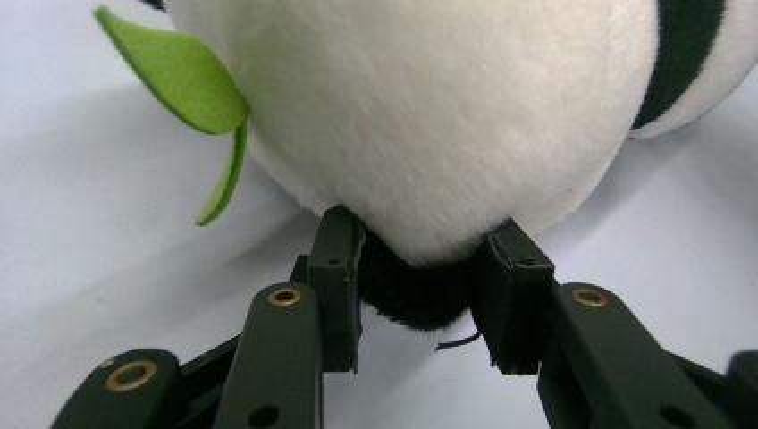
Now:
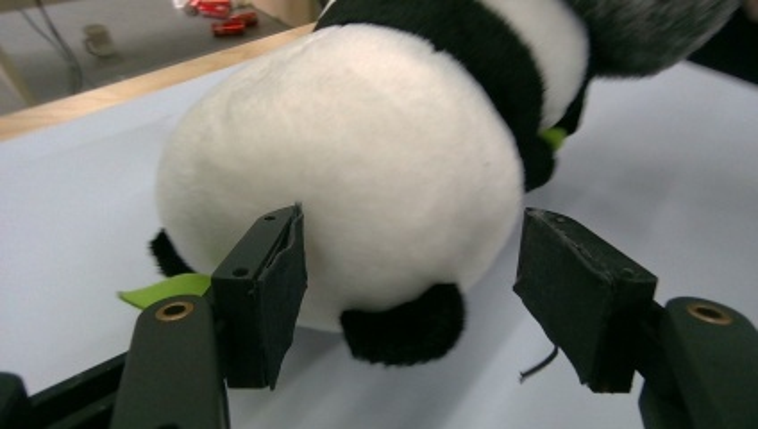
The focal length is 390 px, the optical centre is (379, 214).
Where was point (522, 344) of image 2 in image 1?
hidden
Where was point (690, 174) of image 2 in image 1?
[712, 155]
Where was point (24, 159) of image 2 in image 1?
out of view
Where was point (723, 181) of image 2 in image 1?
[739, 172]
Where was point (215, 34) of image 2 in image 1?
out of view
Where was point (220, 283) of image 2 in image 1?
on the gripper
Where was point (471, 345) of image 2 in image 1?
hidden
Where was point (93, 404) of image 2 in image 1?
on the gripper
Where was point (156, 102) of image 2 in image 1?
out of view
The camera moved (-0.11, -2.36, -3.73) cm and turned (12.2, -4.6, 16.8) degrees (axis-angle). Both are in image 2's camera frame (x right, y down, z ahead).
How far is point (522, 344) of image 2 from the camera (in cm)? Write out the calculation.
Match in image 1: hidden, so can't triangulate
Depth ≈ 18.6 cm
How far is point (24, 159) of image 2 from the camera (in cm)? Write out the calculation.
Match in image 1: out of view, so can't triangulate
Depth ≈ 23.3 cm
